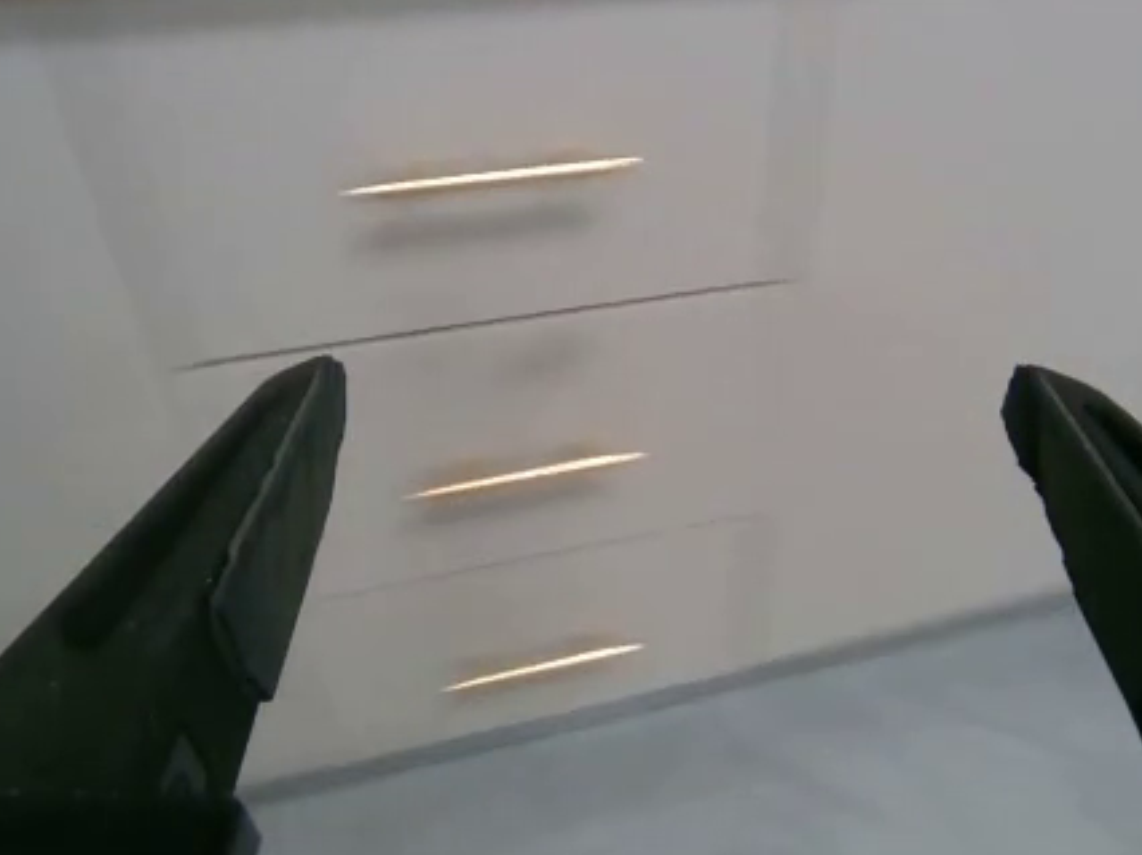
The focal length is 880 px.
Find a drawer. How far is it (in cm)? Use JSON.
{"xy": [266, 92], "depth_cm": 46.1}
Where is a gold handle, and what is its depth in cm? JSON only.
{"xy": [577, 167], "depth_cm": 53.4}
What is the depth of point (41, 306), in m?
0.489
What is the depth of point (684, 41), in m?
0.510
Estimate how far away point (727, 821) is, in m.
0.833
